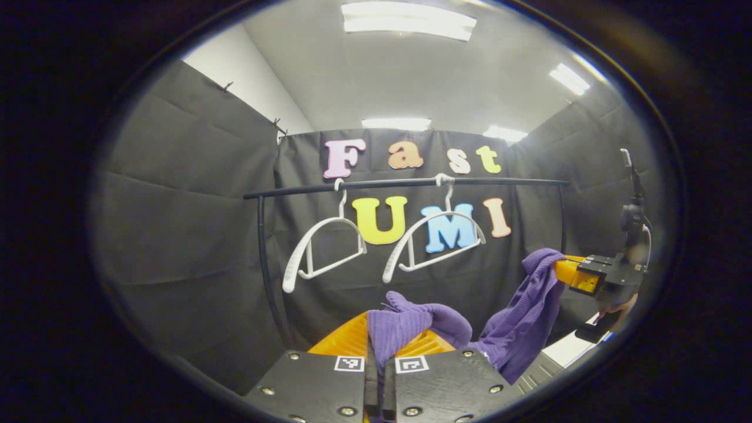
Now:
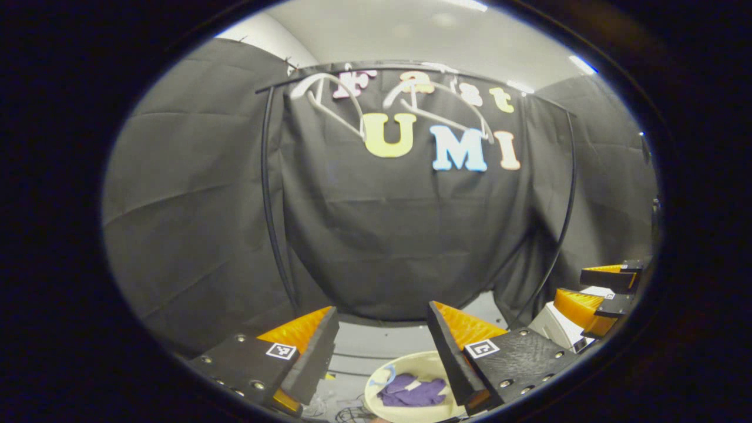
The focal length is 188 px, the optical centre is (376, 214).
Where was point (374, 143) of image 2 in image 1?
[367, 230]
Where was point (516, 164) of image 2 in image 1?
[506, 230]
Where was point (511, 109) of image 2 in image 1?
[498, 169]
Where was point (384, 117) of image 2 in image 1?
[376, 202]
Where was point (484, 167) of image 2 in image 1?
[476, 242]
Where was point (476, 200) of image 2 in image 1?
[470, 274]
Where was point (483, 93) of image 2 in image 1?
[470, 156]
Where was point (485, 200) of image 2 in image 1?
[479, 272]
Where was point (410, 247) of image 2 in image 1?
hidden
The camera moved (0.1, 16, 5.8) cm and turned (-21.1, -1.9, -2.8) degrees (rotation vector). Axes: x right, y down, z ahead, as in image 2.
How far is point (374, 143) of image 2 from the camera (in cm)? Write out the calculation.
Match in image 1: (367, 230)
Lens distortion: too large to triangulate
Estimated depth ≈ 100.2 cm
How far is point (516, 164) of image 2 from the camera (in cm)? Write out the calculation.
Match in image 1: (506, 230)
Lens distortion: too large to triangulate
Estimated depth ≈ 99.6 cm
